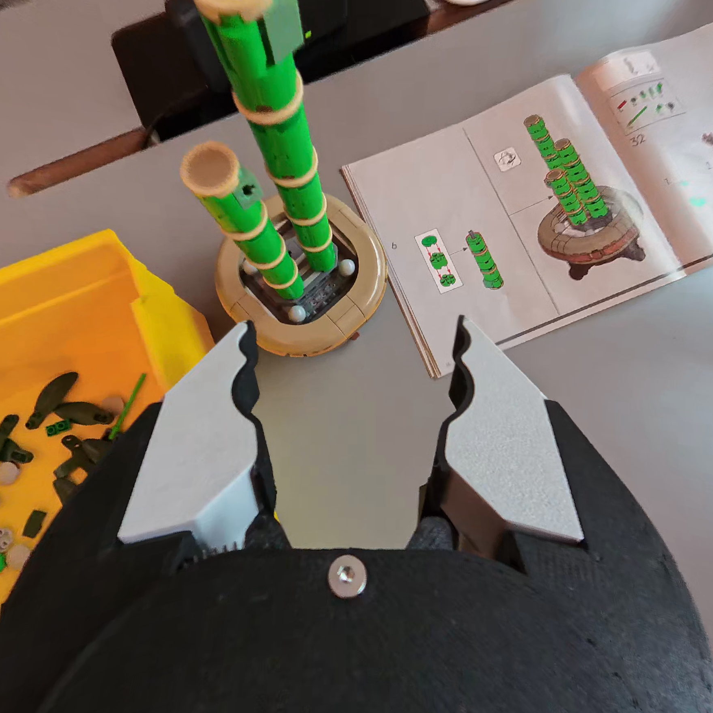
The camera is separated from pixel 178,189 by 0.25 meters.
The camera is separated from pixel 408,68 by 0.26 meters.
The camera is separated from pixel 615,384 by 0.23 meters.
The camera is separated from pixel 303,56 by 0.26 meters.
